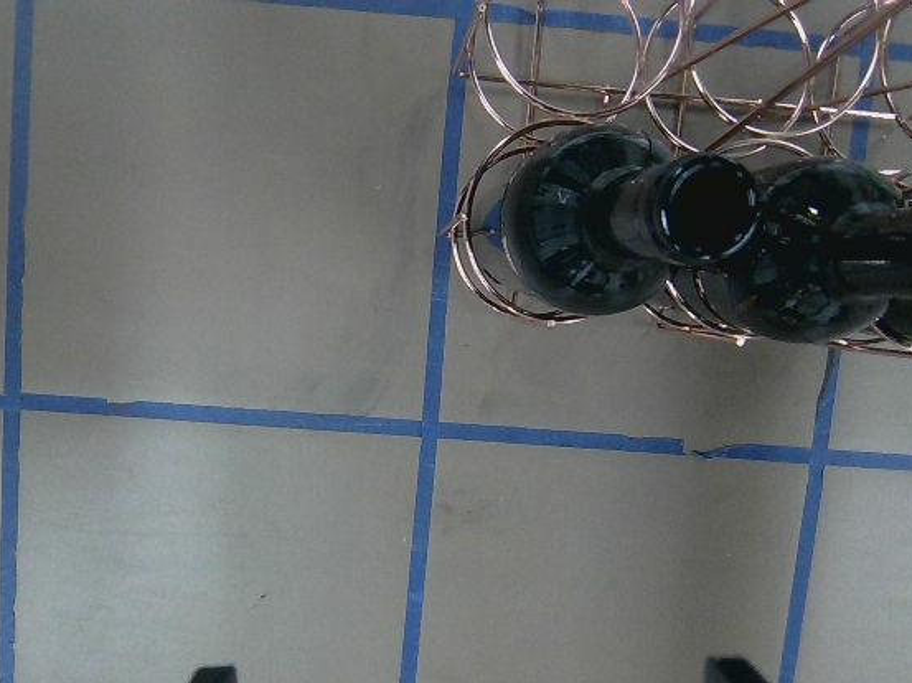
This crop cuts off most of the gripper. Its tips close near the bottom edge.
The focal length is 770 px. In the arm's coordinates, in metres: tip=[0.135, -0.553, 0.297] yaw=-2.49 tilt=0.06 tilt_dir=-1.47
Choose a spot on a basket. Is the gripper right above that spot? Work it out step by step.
Basket: pixel (569, 66)
Spot straight below the gripper: (414, 465)
Gap right in the image ≈ 0.093 m
Gap up in the image ≈ 0.227 m
Image right, in the arm's axes = (cos(yaw), sin(yaw)) = (cos(-2.49), sin(-2.49)) = (-0.795, -0.606)
Image up, in the arm's axes = (-sin(yaw), cos(yaw)) = (0.606, -0.795)
Move = gap right · image right + gap up · image up = 0.093 · (-0.795, -0.606) + 0.227 · (0.606, -0.795) = (0.064, -0.237) m
Target = tip + move = (0.135, -0.553) + (0.064, -0.237) = (0.199, -0.790) m
Distance to move = √(0.064² + (-0.237)²) = 0.245 m
Lined up (within 0.02 m)? 0.245 ≥ 0.02, so no
